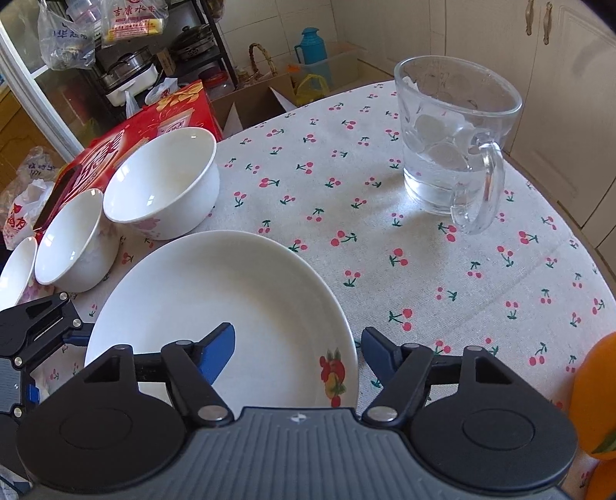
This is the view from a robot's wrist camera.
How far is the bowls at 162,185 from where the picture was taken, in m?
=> 0.251
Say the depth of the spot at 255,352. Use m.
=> 0.170
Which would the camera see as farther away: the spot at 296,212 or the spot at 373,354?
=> spot at 296,212
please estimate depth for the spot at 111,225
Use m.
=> 0.224
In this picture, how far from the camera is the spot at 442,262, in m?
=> 0.175
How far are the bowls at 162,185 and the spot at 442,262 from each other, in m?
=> 0.253
